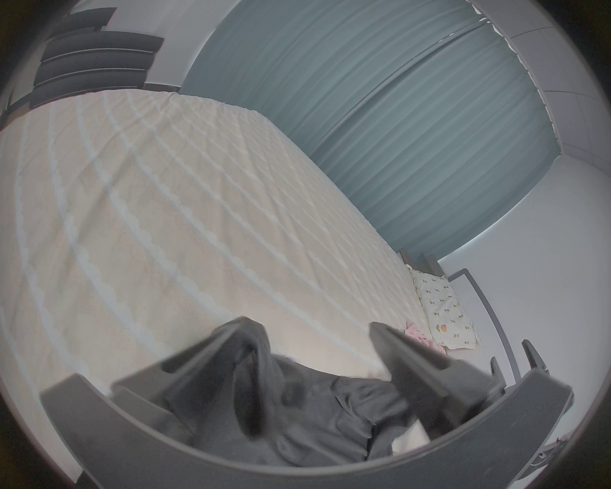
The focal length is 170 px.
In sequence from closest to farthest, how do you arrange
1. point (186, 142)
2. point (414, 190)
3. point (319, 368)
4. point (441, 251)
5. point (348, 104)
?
point (319, 368) → point (186, 142) → point (348, 104) → point (414, 190) → point (441, 251)

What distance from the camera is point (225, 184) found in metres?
0.317

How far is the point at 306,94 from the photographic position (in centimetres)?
103.4

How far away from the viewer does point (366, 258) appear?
653 mm

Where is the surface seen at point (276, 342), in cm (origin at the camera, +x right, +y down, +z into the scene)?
(-4.0, 13.7, 20.9)

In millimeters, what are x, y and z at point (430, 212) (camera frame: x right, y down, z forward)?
(1151, -293, 1276)

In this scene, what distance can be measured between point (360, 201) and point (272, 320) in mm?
1385

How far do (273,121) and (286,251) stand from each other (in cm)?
139.3

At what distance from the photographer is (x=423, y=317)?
2.689 ft

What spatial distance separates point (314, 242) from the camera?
1.425 ft

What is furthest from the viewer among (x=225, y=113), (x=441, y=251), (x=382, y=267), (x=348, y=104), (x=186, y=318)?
(x=441, y=251)

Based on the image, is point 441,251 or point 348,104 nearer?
point 348,104

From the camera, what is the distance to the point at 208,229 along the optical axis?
0.235 metres

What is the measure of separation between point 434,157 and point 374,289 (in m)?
1.285

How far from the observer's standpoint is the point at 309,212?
1.704ft

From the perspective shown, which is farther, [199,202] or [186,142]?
[186,142]

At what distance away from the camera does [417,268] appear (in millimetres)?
1489

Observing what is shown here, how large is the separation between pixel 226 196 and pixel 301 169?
20.22 inches

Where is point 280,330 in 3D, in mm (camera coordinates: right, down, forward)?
(-35, 127, 226)

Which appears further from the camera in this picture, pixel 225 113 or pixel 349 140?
pixel 349 140

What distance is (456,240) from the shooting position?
1325 millimetres

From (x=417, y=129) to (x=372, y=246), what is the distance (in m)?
1.066

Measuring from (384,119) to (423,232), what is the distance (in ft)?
3.514
